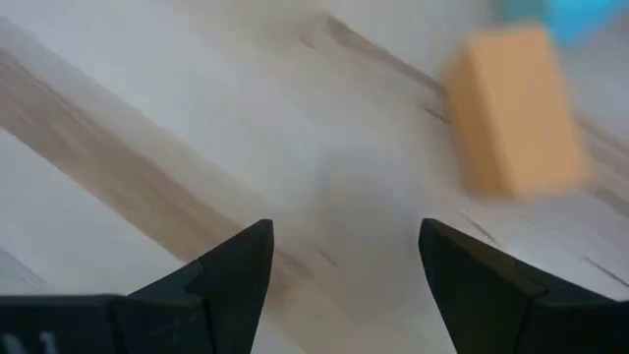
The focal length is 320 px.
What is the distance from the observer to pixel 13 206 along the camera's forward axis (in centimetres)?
14.1

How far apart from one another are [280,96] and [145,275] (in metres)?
0.098

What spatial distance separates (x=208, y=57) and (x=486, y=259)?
13.5cm

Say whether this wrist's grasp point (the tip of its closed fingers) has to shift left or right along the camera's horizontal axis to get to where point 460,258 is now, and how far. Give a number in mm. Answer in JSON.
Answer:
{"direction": "right", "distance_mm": 26}

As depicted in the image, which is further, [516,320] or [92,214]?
[92,214]

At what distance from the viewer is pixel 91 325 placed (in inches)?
1.39

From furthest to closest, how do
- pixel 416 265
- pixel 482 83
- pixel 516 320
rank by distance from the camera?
pixel 416 265
pixel 482 83
pixel 516 320

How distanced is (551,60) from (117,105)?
0.176 metres

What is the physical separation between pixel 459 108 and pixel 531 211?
0.180 ft

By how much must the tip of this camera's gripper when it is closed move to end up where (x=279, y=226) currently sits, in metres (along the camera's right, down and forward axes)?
(-0.027, 0.002, 0.028)

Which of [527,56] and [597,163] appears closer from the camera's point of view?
[527,56]

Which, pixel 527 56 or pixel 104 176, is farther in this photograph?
pixel 104 176

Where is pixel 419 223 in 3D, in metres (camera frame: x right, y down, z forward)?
(0.043, 0.019, 0.136)

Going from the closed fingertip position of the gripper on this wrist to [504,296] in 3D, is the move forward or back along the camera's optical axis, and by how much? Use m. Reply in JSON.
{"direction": "back", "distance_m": 0.044}

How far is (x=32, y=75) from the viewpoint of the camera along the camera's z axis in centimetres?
14.5

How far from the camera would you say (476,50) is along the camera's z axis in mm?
111

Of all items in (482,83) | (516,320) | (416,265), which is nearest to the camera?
(516,320)

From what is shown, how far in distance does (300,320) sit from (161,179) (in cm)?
8.6

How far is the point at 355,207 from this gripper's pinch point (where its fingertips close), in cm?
2.9

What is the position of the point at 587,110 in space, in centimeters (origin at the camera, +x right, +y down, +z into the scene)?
(11.8, -3.0, 13.8)

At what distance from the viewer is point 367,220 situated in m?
0.137

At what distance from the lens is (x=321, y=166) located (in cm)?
13.9

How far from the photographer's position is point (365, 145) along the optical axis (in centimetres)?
13.9

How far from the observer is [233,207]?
0.453 ft

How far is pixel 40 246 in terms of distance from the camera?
0.139 m

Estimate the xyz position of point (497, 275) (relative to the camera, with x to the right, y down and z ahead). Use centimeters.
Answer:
(3.8, 2.0, 6.7)
